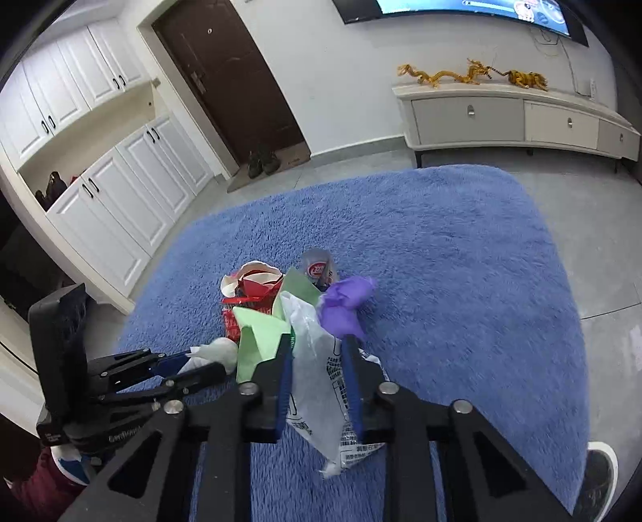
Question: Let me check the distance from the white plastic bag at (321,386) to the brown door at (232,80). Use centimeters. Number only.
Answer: 231

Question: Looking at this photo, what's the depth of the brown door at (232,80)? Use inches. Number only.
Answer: 58

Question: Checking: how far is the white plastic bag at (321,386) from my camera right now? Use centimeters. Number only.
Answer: 11

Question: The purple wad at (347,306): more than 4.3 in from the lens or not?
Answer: Yes.

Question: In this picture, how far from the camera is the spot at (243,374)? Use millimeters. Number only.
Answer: 172

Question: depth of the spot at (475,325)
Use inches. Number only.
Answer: 6

